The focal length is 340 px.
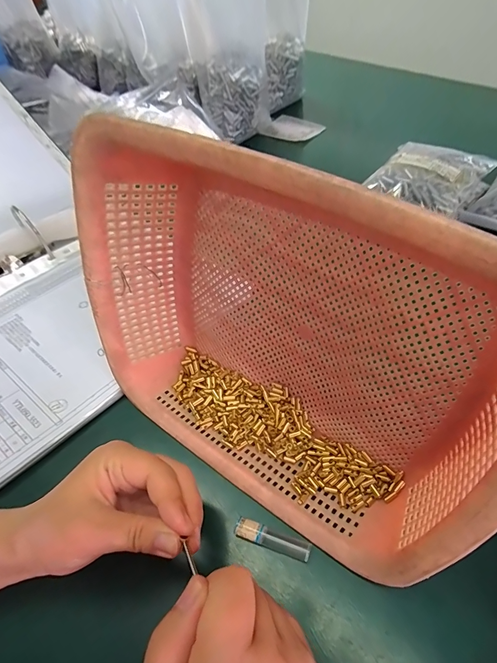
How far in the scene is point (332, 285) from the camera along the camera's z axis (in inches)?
8.81

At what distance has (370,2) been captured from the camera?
1724 mm

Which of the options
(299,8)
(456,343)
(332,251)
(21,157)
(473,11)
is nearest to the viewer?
(456,343)

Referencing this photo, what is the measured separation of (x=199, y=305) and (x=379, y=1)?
214.5cm

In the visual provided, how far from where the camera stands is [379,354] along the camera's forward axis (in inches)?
8.11

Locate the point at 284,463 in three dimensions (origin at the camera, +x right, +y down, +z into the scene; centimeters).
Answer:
(3.1, 11.1, 25.8)

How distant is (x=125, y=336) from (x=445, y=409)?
0.25m

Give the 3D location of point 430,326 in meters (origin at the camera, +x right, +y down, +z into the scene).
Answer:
(0.103, 0.000, 0.180)

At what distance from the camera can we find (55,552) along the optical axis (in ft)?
0.56

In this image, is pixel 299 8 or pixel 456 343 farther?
pixel 299 8

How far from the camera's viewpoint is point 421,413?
19.9 cm

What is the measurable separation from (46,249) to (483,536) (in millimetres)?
535

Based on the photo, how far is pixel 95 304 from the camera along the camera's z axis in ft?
0.92

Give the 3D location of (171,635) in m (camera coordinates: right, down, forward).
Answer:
(-0.032, 0.129, 0.126)

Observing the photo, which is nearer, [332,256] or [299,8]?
[332,256]

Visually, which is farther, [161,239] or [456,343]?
[161,239]

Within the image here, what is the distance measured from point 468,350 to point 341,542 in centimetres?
15.0

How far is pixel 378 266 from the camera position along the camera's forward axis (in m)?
0.20

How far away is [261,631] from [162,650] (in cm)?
4.1

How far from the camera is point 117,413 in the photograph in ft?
1.05

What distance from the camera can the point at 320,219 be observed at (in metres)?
0.21

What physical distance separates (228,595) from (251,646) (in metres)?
0.02

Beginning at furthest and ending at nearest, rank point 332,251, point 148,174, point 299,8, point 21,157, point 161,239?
point 299,8, point 21,157, point 161,239, point 148,174, point 332,251
